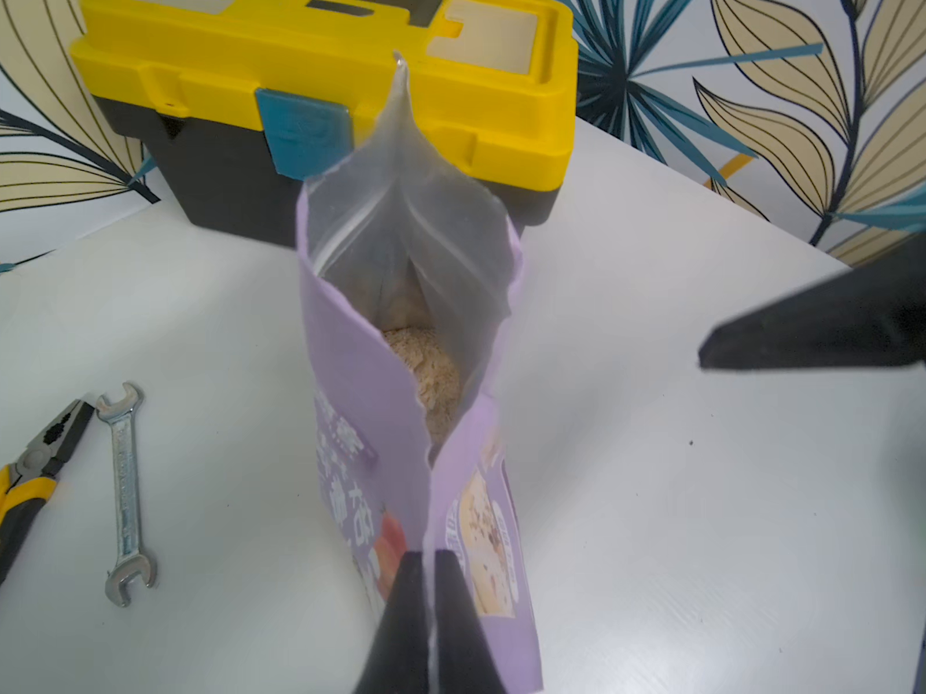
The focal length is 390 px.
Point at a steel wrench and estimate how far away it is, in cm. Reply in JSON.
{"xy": [128, 491], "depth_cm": 27.2}
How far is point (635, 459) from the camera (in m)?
0.310
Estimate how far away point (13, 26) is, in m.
0.302
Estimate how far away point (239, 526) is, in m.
0.267
